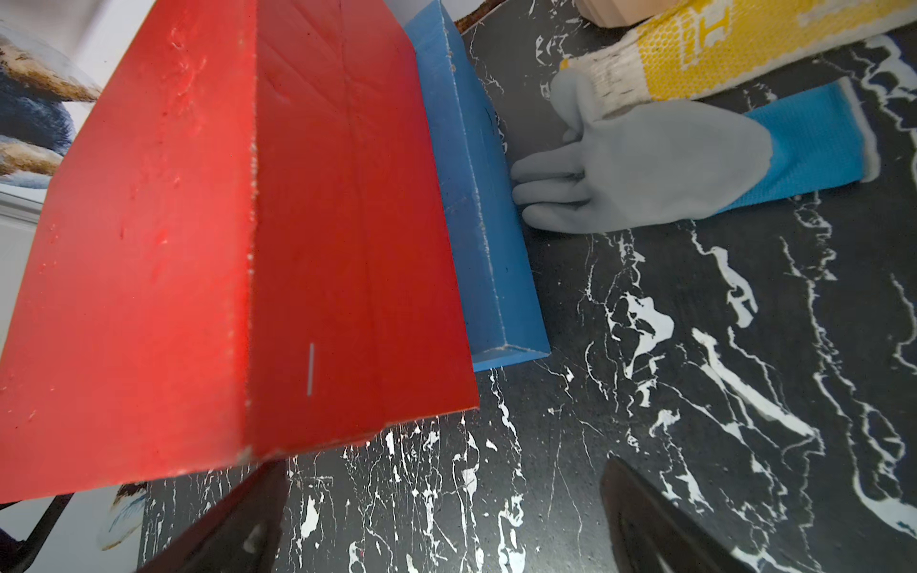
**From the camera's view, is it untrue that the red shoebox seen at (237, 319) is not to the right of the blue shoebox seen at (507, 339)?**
No.

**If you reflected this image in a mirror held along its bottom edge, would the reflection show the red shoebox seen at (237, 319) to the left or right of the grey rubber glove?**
Left.

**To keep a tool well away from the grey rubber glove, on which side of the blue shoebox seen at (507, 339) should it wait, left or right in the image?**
Left.

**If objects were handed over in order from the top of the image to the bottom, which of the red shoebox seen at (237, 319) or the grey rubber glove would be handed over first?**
The grey rubber glove.

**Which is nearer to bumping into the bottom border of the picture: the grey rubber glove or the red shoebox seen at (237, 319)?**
The red shoebox.

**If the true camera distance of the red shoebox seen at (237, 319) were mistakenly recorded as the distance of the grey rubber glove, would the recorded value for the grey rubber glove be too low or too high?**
Too low.

